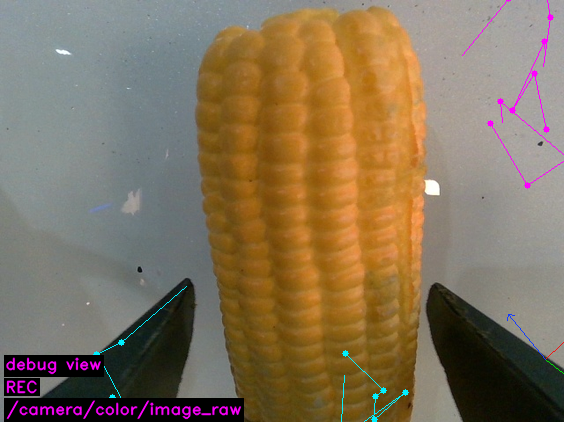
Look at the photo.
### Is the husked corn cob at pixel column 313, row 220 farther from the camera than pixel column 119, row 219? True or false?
false

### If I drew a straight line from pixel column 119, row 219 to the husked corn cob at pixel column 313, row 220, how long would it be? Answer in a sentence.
The husked corn cob at pixel column 313, row 220 lies at a distance from pixel column 119, row 219 of about 3.5 inches.

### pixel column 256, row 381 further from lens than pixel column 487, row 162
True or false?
false

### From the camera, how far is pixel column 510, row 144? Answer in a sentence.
Along the camera's viewing axis, pixel column 510, row 144 is 4.0 inches out.

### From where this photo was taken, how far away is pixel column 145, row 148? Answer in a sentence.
The distance between the camera and pixel column 145, row 148 comes out to 4.7 inches.

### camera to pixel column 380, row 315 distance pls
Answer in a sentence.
From where the picture was taken, pixel column 380, row 315 is about 2.8 inches away.

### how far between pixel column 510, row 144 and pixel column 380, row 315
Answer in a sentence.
The actual distance between pixel column 510, row 144 and pixel column 380, row 315 is close to 2.8 inches.

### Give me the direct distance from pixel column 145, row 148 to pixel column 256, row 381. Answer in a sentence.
Measured in 3D, the distance from pixel column 145, row 148 to pixel column 256, row 381 is 3.2 inches.

